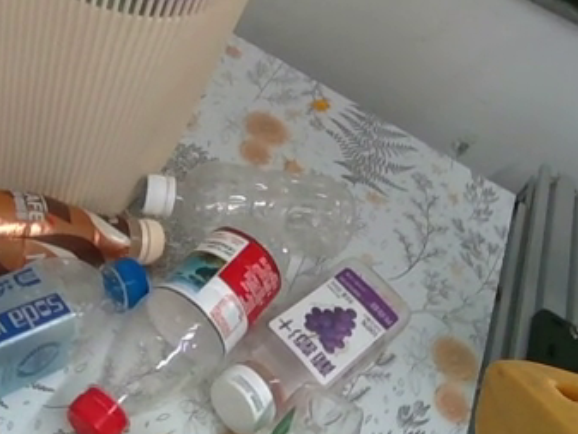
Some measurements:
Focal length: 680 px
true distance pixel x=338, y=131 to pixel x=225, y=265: 0.30 m.
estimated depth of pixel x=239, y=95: 0.67 m.
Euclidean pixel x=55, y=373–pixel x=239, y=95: 0.35 m.
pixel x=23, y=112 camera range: 0.40 m.
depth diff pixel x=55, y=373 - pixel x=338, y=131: -0.28 m.
